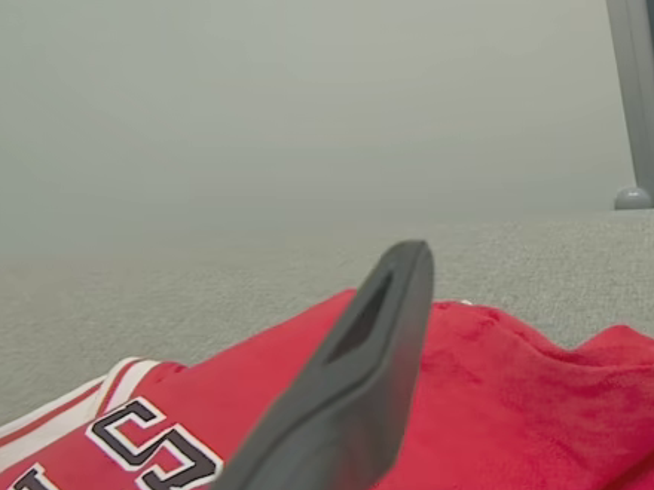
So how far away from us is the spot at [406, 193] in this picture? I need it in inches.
31.9 in, roughly.

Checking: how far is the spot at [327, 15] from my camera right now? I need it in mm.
The spot at [327, 15] sits about 740 mm away.

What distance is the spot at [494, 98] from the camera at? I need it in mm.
About 706 mm.

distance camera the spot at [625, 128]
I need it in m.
The spot at [625, 128] sits about 0.662 m away.

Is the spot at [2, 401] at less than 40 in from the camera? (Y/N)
Y.

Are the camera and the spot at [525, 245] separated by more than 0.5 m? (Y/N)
N.

